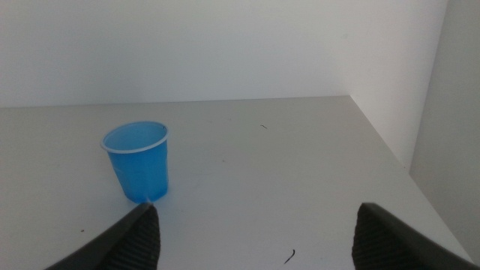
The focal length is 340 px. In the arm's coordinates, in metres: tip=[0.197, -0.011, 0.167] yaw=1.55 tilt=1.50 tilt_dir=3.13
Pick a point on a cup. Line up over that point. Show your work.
Cup: at (139, 162)
Going straight down, the gripper lands: below the image
Offset right in the image: about -0.116 m
Offset up in the image: about 0.211 m
Image right, in the arm's axes = (cos(yaw), sin(yaw)) = (cos(1.55), sin(1.55)) = (0.021, 1.000)
Image up, in the arm's axes = (-sin(yaw), cos(yaw)) = (-1.000, 0.021)
Move = offset right * image right + offset up * image up = -0.116 * (0.021, 1.000) + 0.211 * (-1.000, 0.021) = (-0.213, -0.112) m
New position = tip + move = (0.197, -0.011) + (-0.213, -0.112) = (-0.016, -0.123) m
Distance to move = sqrt((-0.213)^2 + (-0.112)^2) = 0.241 m
Already lined up (within 0.02 m)? 0.241 >= 0.02, so no
